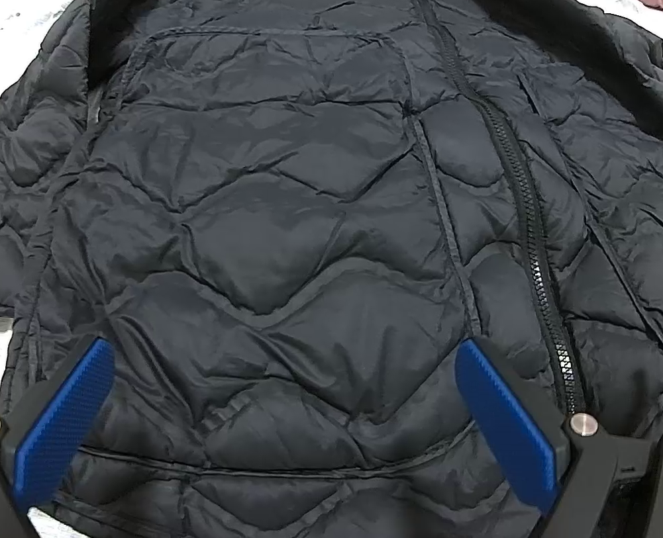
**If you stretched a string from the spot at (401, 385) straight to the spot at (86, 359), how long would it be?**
14.2 cm.

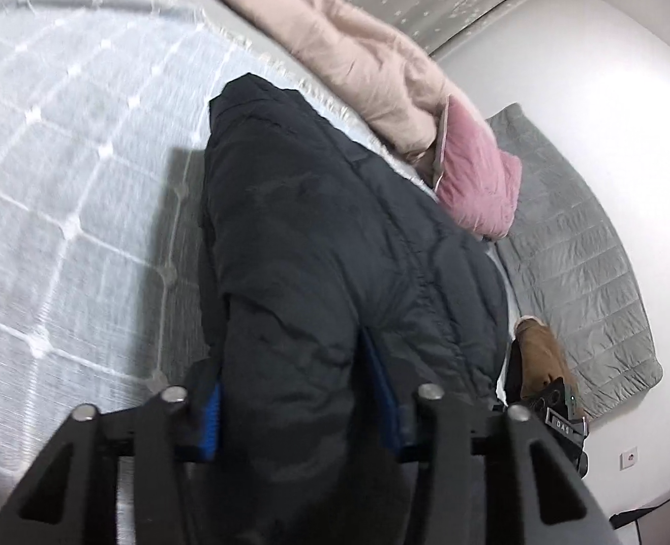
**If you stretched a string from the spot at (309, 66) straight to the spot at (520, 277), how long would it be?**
125.0 cm.

